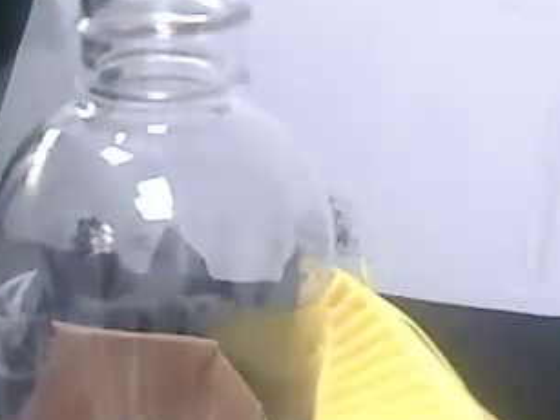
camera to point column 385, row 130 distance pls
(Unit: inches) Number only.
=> 43.7
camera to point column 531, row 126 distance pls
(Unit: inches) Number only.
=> 36.5
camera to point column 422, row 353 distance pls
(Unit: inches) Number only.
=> 4.3
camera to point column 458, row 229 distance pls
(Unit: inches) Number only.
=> 38.6
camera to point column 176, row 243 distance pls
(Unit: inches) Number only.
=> 3.8
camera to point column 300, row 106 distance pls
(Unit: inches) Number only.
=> 49.9
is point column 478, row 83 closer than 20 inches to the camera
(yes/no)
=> No.
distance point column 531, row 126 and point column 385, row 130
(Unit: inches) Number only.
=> 8.8
